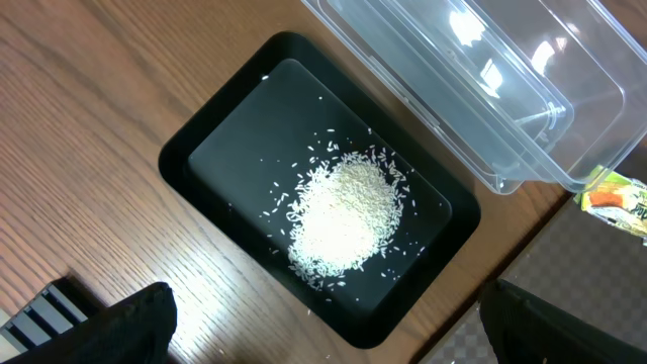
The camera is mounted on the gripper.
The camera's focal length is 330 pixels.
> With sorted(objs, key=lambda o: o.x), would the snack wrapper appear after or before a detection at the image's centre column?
after
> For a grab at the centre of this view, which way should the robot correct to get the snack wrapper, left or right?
right
